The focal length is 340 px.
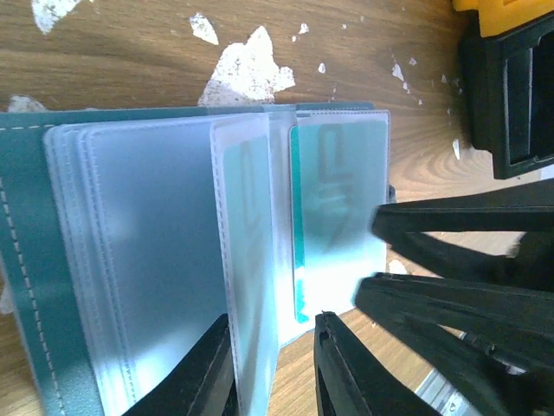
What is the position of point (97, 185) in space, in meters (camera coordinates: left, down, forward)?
(0.044, -0.007, 0.083)

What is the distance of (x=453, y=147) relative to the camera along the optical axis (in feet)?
0.872

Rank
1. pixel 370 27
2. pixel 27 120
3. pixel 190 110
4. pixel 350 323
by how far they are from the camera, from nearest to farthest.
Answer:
pixel 27 120
pixel 190 110
pixel 370 27
pixel 350 323

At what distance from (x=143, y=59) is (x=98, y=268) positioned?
0.058m

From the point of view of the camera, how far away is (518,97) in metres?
0.228

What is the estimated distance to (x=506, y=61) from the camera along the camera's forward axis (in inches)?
8.22

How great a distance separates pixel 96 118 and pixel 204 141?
0.028m

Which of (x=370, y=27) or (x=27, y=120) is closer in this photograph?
(x=27, y=120)

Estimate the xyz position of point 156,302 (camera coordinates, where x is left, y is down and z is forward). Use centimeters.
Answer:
(3.5, 2.7, 9.9)

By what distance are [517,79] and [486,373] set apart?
0.197 m

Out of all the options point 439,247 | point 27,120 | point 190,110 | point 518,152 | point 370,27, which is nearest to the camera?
point 27,120

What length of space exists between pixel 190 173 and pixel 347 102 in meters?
0.096

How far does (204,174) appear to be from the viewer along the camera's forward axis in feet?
0.325

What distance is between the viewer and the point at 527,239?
0.126m

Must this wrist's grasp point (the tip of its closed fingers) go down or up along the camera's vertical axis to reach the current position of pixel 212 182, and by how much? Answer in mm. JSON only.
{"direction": "up", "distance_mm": 43}

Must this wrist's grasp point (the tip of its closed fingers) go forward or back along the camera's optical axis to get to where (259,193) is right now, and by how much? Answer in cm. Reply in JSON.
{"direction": "forward", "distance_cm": 1.8}

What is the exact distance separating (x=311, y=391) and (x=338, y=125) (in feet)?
0.455

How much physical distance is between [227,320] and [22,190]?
0.057 meters

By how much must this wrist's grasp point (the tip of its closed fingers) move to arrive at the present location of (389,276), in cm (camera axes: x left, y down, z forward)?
(-3.5, -1.4, 1.2)

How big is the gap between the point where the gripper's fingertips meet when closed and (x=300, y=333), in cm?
6.1

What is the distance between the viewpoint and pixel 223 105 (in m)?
0.115

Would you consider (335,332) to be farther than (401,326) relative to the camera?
No

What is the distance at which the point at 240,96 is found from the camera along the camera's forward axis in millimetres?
119

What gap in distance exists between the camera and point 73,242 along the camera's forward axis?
84 millimetres

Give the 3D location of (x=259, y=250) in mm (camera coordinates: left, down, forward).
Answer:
(5, 13, 112)

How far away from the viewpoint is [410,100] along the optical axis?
8.11 inches

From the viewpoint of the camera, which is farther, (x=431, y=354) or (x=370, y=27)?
(x=370, y=27)
